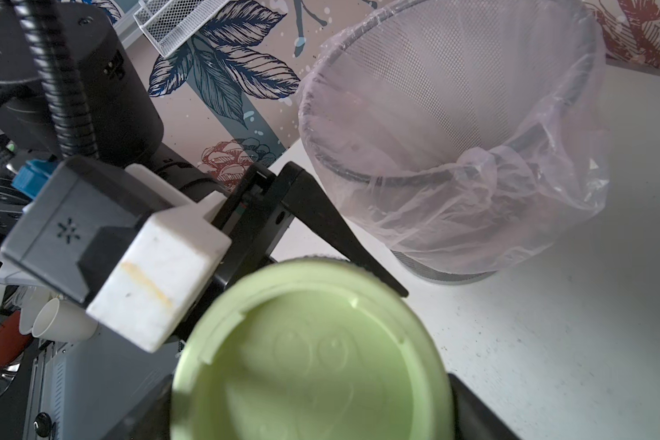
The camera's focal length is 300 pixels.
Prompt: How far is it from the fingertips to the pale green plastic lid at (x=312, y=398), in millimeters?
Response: 3 millimeters.

